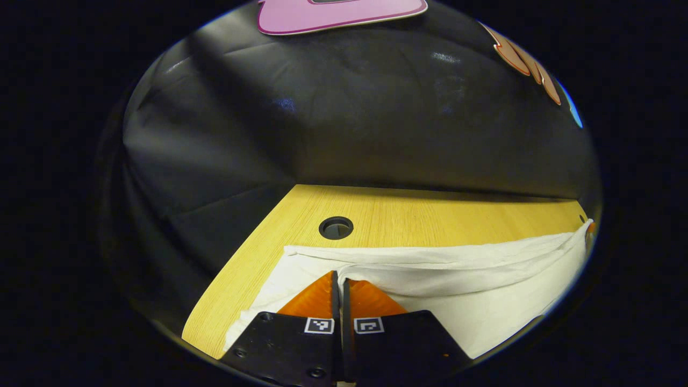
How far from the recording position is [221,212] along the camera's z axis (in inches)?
12.52

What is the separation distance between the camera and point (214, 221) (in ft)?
1.05

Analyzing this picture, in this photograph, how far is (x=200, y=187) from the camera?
275 millimetres

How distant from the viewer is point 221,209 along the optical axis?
0.32 metres

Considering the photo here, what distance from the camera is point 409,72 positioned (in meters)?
0.15

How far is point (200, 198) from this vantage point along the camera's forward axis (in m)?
0.28
